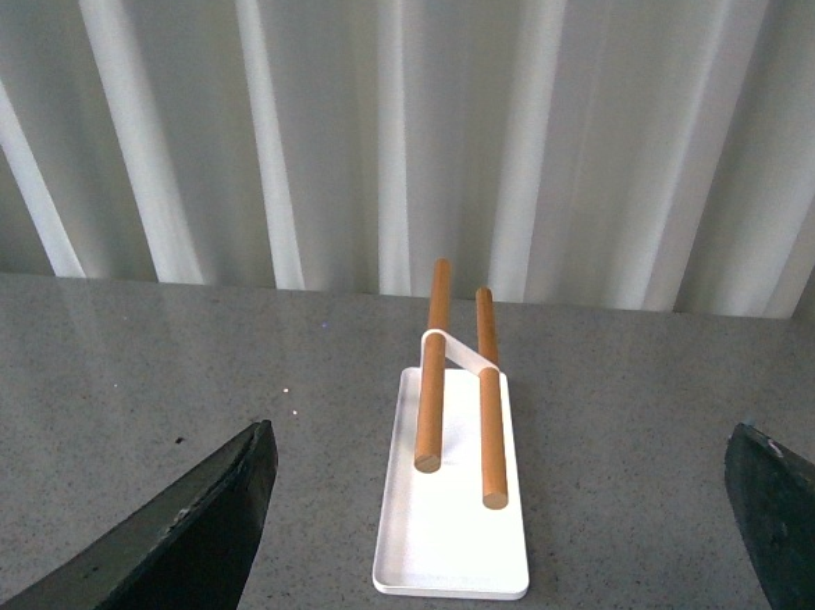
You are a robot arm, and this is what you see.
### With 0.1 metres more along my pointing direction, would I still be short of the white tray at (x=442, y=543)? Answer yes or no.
yes

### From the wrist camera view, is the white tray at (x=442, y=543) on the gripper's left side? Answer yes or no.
yes

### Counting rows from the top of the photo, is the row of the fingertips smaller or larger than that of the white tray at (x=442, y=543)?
smaller

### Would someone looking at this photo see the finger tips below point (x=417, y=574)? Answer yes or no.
no

